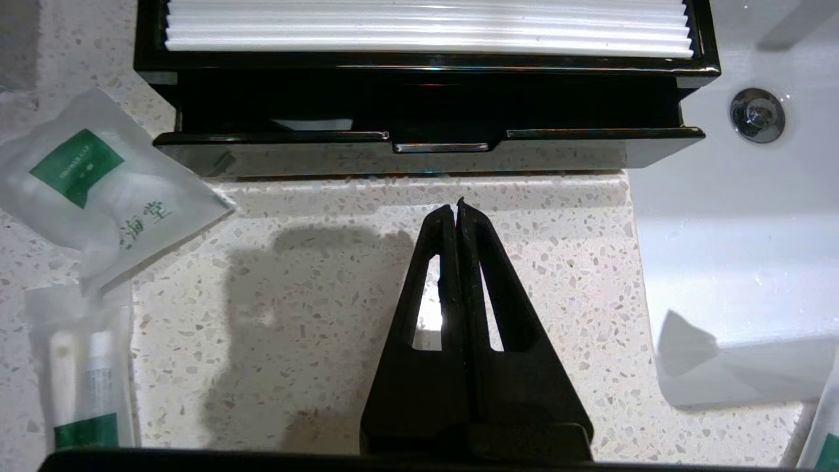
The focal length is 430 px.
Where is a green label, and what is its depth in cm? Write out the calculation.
Pixel: (78, 177)
Endpoints: (56, 190), (100, 138)
Size in pixels = √((100 − 56)² + (190 − 138)²) = 68 px
Physical size ≈ 2.8 cm
Depth = focal length × physical size / size in pixels = 430 × 2.8 / 68 = 17.7 cm
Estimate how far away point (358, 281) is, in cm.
20.3
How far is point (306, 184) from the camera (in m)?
0.208
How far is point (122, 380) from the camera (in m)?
0.178
